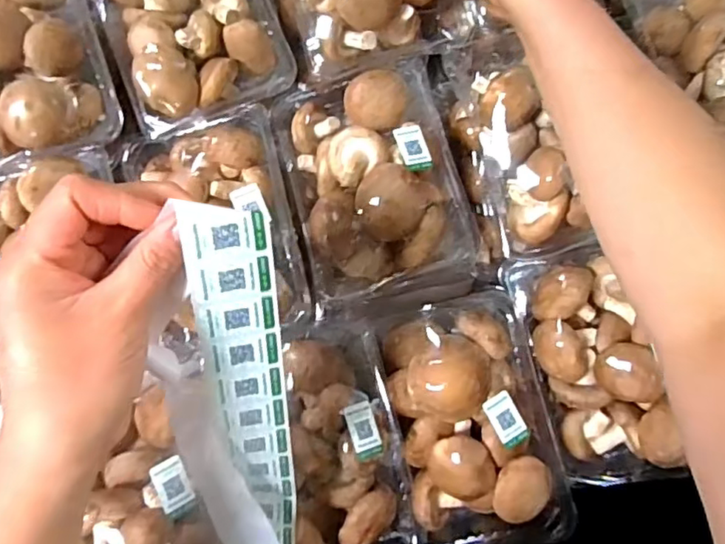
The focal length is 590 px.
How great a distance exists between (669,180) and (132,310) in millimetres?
260

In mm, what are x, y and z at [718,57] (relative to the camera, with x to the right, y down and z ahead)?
(267, -162, 428)

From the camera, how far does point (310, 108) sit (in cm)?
44.4

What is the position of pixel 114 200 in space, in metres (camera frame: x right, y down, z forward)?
(-0.108, -0.032, 0.253)

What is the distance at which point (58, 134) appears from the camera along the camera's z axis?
1.321 ft

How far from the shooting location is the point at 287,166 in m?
0.442

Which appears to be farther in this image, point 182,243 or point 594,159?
point 594,159

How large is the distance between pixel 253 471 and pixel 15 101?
288mm

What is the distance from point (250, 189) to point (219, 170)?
0.040 metres

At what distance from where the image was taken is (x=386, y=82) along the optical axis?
1.414ft

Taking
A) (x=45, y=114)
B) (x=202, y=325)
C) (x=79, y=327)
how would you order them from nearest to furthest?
1. (x=79, y=327)
2. (x=202, y=325)
3. (x=45, y=114)

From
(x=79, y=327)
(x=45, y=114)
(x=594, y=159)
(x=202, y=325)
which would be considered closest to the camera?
(x=79, y=327)

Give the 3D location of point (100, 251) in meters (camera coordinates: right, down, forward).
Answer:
(-0.124, -0.011, 0.278)

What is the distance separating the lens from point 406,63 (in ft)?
1.431

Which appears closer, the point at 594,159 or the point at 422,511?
the point at 594,159

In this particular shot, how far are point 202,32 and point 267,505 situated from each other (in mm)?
323

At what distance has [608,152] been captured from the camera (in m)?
0.310

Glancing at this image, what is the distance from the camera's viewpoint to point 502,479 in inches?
16.93

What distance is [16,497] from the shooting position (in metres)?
0.246

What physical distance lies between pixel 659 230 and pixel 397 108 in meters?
0.215

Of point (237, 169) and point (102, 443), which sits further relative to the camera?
point (237, 169)

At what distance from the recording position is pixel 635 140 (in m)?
0.298

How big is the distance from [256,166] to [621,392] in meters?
0.307
